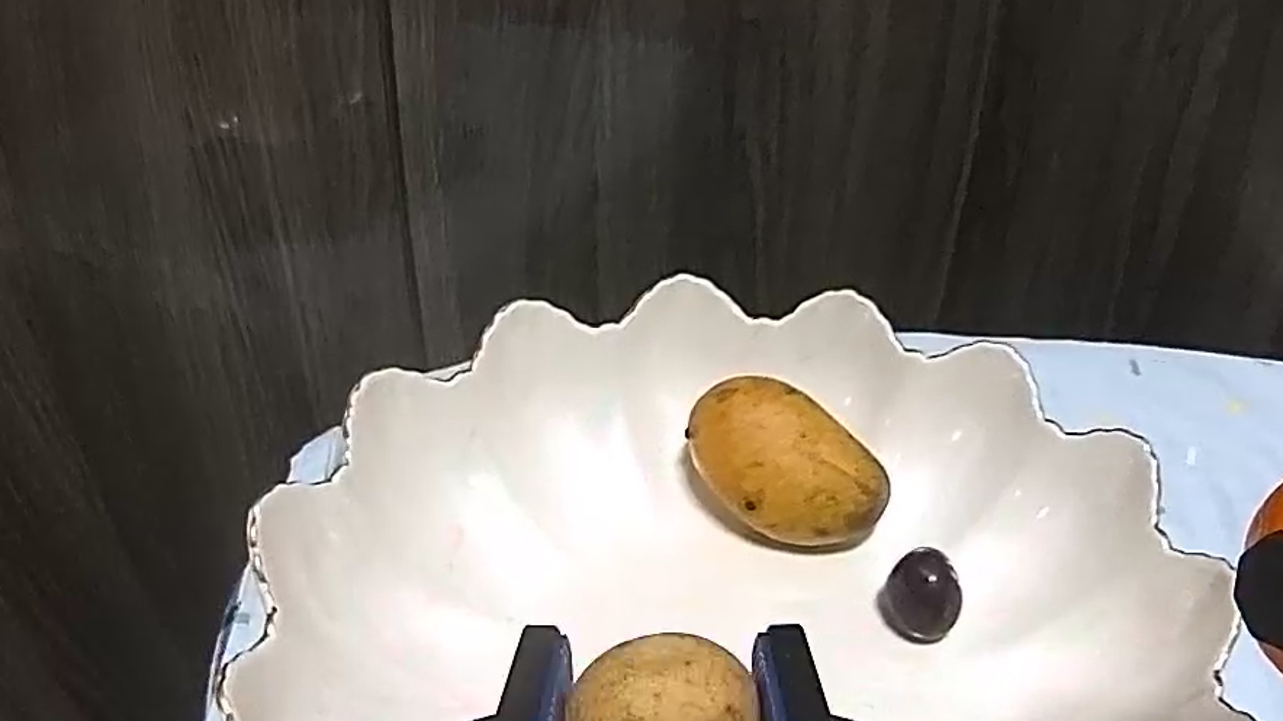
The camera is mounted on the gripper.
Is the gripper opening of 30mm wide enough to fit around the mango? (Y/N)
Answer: N
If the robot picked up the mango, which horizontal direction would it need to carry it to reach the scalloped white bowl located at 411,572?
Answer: Left
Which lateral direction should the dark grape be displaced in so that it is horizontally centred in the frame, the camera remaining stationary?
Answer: Left
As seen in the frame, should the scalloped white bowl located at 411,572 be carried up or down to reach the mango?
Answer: Up
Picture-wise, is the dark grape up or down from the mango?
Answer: Down
